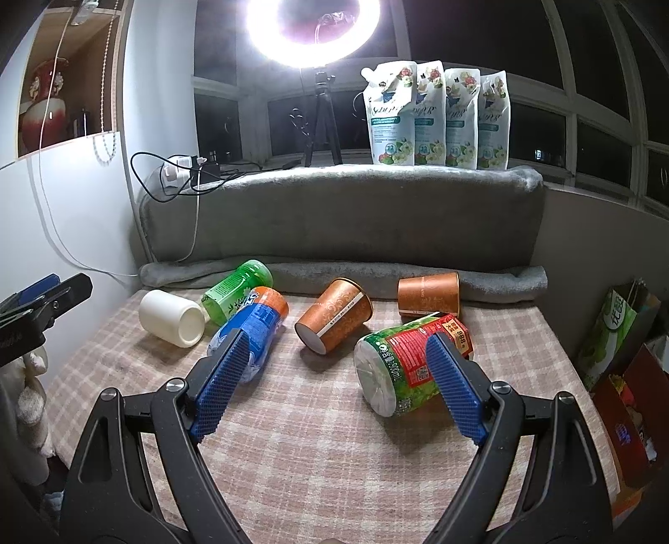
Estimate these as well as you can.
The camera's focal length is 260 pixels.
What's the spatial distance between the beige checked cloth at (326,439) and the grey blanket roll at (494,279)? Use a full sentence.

The straight-line distance between the beige checked cloth at (326,439) and the grey blanket roll at (494,279) is 32.5 centimetres.

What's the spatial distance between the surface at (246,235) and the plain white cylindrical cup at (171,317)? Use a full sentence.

The straight-line distance between the surface at (246,235) and the plain white cylindrical cup at (171,317) is 21.3 centimetres.

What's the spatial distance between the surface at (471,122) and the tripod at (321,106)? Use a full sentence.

The straight-line distance between the surface at (471,122) and the tripod at (321,106) is 28.6 centimetres.

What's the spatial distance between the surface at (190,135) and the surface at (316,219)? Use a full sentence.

The straight-line distance between the surface at (190,135) and the surface at (316,219) is 59.6 centimetres.

